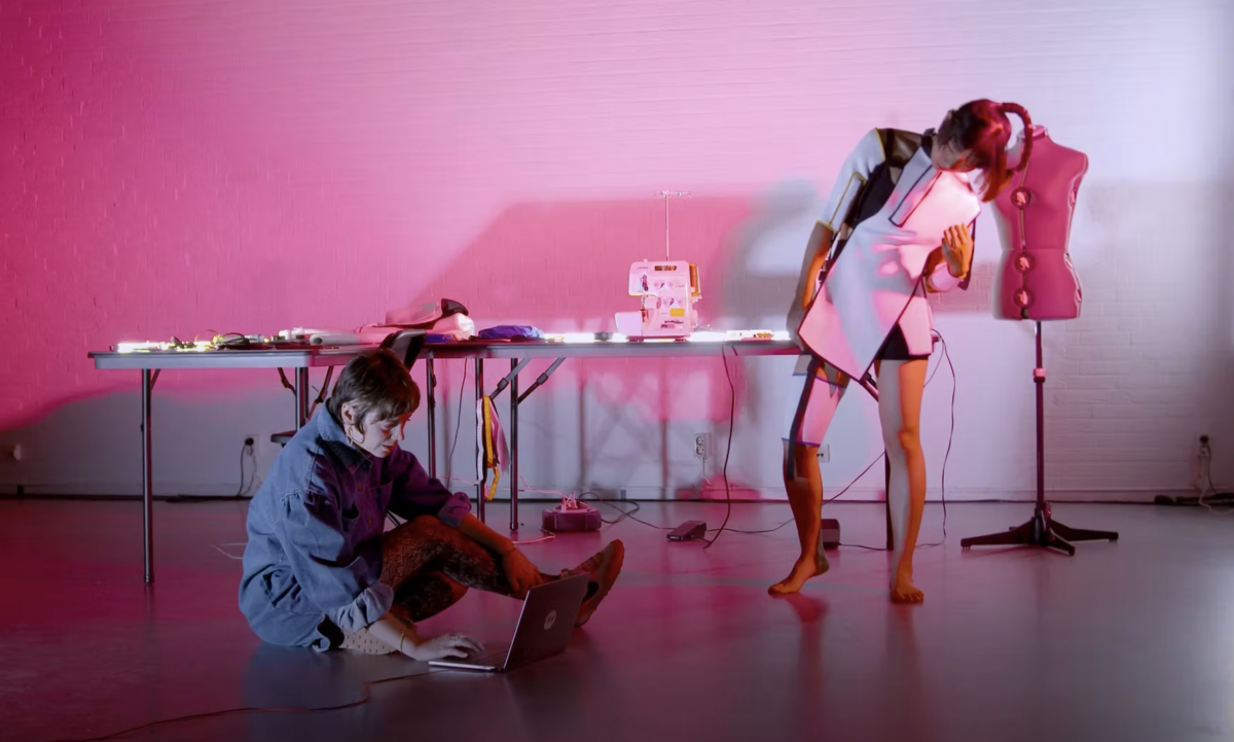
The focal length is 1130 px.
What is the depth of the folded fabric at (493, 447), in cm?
419.5
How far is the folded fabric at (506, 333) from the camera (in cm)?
411.7
